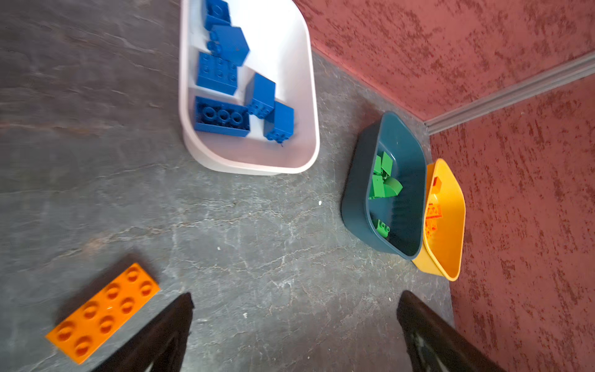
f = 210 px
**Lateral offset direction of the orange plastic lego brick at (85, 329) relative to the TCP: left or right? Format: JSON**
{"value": "left"}

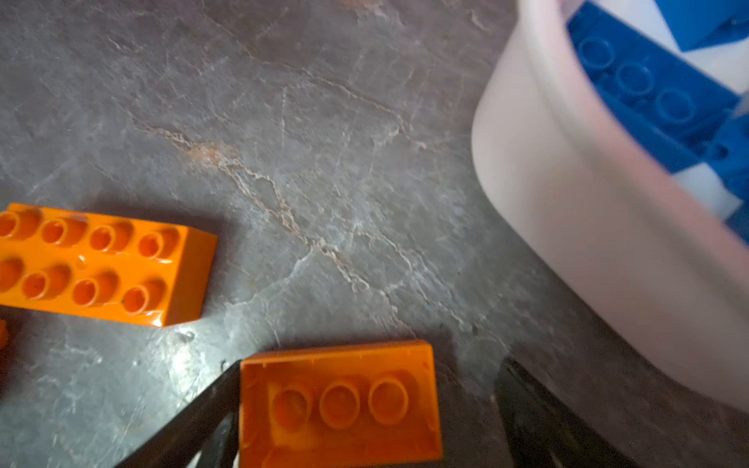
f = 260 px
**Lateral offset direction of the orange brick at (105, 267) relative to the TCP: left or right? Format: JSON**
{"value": "left"}

